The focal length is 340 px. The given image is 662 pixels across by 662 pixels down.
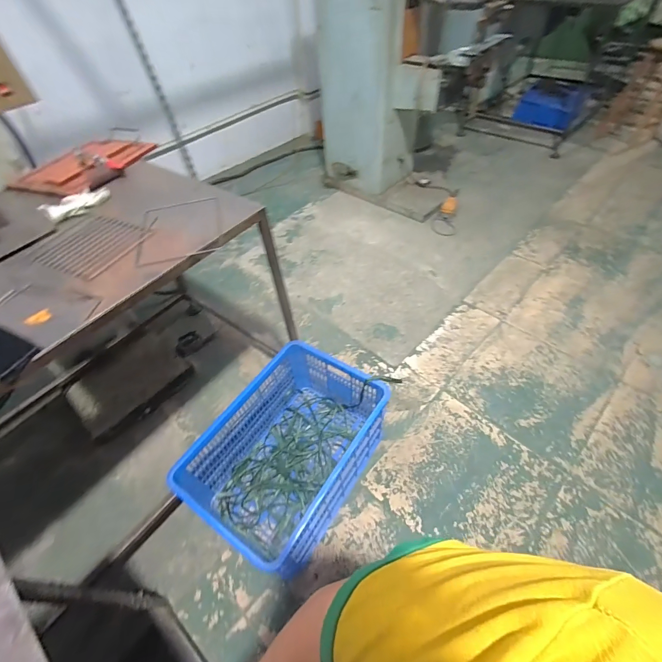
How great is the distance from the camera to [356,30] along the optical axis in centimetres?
172.4

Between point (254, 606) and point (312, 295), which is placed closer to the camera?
point (254, 606)

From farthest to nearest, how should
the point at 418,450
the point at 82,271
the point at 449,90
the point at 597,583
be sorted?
1. the point at 449,90
2. the point at 418,450
3. the point at 82,271
4. the point at 597,583

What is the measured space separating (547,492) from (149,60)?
9.515ft

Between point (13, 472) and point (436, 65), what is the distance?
2.592 meters

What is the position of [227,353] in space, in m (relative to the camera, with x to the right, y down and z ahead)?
(-0.481, 0.107, 1.602)

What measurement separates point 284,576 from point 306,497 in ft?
0.729

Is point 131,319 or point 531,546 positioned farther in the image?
point 131,319

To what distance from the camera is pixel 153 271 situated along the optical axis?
749 mm

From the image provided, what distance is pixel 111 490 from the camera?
1.229 metres

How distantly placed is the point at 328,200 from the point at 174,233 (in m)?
1.628

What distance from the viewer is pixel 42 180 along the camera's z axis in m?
0.999

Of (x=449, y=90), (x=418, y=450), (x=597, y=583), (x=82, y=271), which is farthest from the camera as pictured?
(x=449, y=90)

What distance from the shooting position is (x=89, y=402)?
141.0cm

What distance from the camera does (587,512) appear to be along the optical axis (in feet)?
3.511

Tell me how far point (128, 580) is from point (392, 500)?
849 mm

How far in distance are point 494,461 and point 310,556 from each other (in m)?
0.693

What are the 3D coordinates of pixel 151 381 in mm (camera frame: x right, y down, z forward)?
(-787, 225, 1509)

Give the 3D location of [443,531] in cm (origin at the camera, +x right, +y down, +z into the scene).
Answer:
(35.2, 63.0, 107.2)

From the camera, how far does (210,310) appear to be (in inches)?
67.41

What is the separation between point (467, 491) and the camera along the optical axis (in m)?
1.146

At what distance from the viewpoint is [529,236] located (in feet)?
6.159

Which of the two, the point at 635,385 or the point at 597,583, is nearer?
the point at 597,583
